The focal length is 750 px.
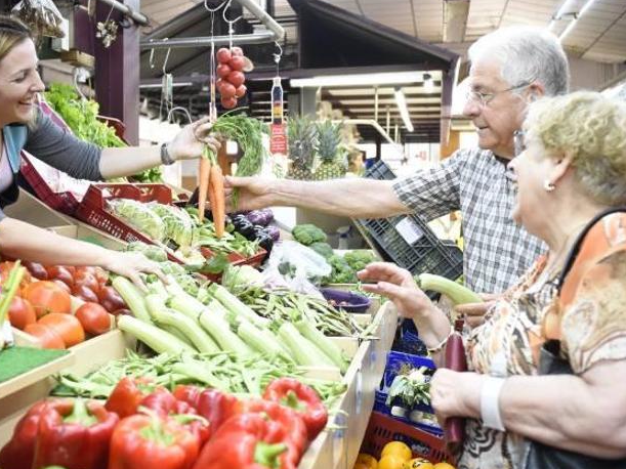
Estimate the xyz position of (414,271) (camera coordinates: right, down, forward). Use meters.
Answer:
(0.73, 0.27, 5.52)

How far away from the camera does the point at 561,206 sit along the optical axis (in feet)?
6.13

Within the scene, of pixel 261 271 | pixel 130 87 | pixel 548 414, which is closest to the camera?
pixel 548 414

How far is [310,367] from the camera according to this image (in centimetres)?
249

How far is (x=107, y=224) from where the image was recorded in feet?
12.4

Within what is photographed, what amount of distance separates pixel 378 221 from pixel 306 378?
3.25 m

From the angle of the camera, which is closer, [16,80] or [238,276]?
[16,80]

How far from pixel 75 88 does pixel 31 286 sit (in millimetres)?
3377

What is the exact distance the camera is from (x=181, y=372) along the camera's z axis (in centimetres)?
218

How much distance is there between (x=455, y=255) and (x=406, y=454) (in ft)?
7.69

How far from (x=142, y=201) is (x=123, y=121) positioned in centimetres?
242

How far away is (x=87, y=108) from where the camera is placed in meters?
5.13

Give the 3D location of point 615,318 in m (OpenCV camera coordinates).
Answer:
(0.63, 0.18, 1.61)

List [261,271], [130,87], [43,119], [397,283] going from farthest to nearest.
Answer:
[130,87] > [261,271] > [43,119] > [397,283]

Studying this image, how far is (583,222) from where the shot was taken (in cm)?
184

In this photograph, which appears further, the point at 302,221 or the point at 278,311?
the point at 302,221

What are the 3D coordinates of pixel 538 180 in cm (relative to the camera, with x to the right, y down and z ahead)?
(55, -13, 187)

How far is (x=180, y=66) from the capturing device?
1247 centimetres

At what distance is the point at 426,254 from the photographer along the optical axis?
5495 millimetres

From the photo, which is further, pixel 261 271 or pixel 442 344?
pixel 261 271

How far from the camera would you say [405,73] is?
10619mm

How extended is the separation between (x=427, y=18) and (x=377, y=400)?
14.0 m

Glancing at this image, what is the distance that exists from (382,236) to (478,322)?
2.89m
